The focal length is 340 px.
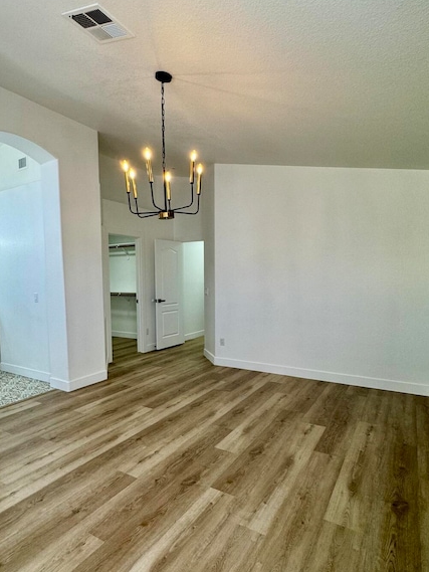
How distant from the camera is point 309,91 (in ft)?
9.28

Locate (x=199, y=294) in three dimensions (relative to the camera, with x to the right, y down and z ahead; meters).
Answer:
(-0.41, 0.24, 8.32)

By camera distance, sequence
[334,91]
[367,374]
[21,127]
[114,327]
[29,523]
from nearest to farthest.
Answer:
[29,523]
[334,91]
[21,127]
[367,374]
[114,327]

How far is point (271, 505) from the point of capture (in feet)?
6.98

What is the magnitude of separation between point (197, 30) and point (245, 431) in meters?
3.14

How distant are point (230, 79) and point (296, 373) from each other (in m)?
3.76

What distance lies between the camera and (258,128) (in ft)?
12.1

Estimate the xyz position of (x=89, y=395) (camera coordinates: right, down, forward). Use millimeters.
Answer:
(-1525, 1344, 3933)

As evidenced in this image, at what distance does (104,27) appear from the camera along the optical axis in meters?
2.25

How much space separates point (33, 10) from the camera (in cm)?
214

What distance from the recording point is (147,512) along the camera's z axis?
1.99 metres

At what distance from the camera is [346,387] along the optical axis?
178 inches

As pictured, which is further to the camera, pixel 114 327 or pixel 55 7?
pixel 114 327

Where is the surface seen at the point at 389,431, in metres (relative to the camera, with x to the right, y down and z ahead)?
(1.64, 1.40, 3.26)

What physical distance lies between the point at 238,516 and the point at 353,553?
63 cm

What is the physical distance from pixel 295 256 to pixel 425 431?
8.48 feet

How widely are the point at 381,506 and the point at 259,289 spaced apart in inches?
129

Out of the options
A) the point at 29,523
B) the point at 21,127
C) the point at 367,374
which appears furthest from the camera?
the point at 367,374

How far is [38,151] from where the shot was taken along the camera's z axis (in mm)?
3754

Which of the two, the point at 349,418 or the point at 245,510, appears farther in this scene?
the point at 349,418

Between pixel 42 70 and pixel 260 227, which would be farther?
pixel 260 227

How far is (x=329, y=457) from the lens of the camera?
274cm

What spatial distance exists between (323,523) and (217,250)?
3910 millimetres
